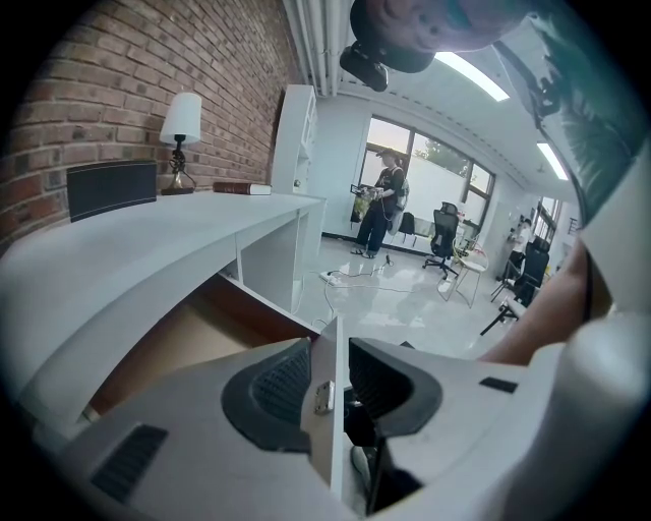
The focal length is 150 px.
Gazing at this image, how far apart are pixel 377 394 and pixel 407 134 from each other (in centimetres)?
381.4

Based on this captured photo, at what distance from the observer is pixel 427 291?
1663 millimetres

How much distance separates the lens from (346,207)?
8.994 ft

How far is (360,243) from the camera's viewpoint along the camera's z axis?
8.420 feet

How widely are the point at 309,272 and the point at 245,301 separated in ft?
4.326

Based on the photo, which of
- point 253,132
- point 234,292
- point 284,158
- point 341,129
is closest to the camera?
point 234,292

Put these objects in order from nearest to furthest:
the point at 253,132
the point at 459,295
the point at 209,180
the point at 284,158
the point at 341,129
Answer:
1. the point at 209,180
2. the point at 253,132
3. the point at 284,158
4. the point at 459,295
5. the point at 341,129

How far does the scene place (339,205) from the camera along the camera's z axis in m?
2.724

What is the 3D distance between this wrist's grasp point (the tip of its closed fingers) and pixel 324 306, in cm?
106.4

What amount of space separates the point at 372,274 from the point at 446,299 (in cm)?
96.2

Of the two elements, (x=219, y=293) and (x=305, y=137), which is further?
(x=305, y=137)

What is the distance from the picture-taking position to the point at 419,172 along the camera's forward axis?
2647mm

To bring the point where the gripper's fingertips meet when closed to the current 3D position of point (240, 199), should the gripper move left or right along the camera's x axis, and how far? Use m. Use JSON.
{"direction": "left", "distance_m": 0.247}

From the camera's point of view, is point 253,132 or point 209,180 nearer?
point 209,180

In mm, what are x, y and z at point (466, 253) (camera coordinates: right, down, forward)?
(2290, -142, 2001)

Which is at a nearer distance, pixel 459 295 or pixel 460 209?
pixel 459 295

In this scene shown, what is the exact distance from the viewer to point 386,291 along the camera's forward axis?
1.502 meters

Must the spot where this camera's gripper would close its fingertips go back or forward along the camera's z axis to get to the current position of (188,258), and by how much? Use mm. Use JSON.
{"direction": "forward", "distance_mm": 27}

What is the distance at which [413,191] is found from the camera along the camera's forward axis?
281.8 cm

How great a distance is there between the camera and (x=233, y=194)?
1.620ft

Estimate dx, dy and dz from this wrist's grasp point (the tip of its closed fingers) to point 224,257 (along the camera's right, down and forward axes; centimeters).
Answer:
(-16.5, -6.1, 10.3)

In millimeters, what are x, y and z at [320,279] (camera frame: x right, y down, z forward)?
(-50, 164, 1491)

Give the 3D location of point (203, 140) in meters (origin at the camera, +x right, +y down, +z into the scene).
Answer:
(-0.630, -0.629, 0.543)

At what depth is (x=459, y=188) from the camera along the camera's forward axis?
2733 millimetres

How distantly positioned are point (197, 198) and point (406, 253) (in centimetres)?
335.8

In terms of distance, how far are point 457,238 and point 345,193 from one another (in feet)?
7.997

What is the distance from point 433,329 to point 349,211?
232.3 centimetres
